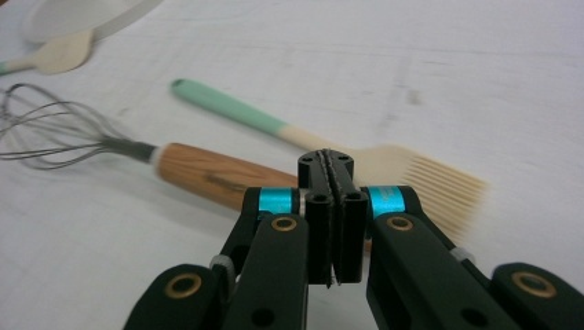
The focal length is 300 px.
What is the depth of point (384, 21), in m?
0.200
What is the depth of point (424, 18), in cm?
19.1
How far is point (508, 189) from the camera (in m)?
0.121
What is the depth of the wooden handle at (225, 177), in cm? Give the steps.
Real size ≈ 2.2 cm
Endpoints: (218, 203), (232, 157)
Apparent size = √((232 − 218)² + (203 − 157)²) = 48 px
Depth = focal length × real size ÷ apparent size = 300 × 2.2 ÷ 48 = 13.8 cm
